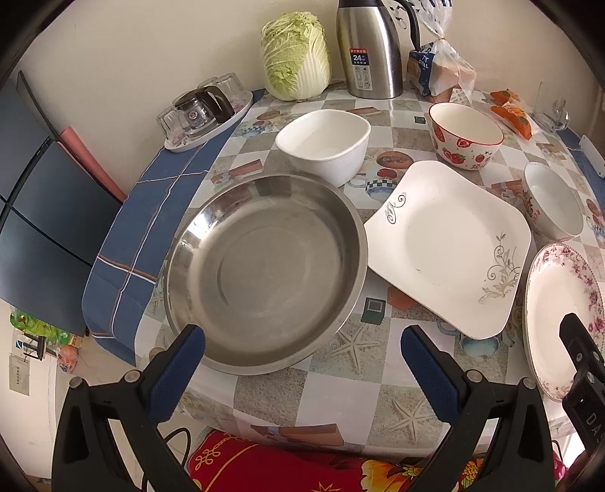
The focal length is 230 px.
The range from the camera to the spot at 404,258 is 21.2 cm.
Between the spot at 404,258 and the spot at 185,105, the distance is 53.3 cm.
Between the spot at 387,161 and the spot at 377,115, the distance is 13.1 cm.
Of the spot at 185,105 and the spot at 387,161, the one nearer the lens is the spot at 387,161.
